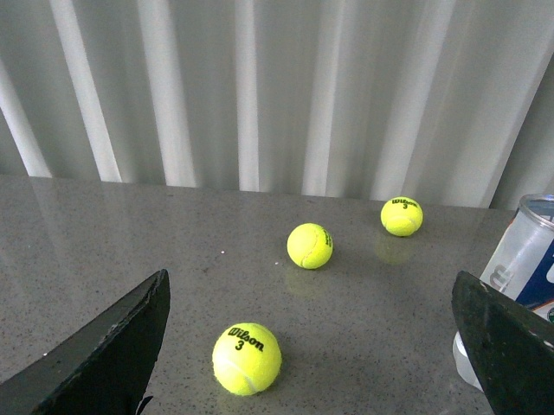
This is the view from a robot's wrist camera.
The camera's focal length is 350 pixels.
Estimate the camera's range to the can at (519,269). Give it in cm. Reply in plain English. 29.7 cm from the camera.
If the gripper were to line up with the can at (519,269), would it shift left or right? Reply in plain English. Should be right.
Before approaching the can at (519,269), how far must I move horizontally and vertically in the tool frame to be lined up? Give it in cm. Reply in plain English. Go 20.3 cm right and 12.2 cm down.
